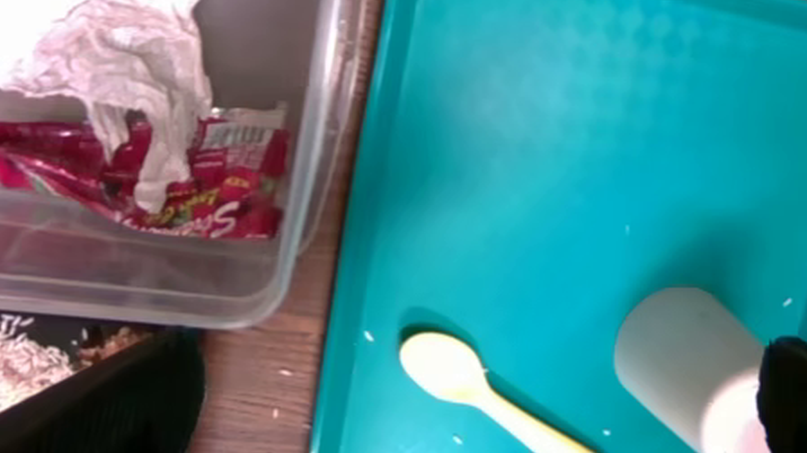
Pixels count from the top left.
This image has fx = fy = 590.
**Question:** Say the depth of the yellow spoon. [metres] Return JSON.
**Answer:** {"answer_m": 0.322}

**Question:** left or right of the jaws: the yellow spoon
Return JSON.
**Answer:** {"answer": "left"}

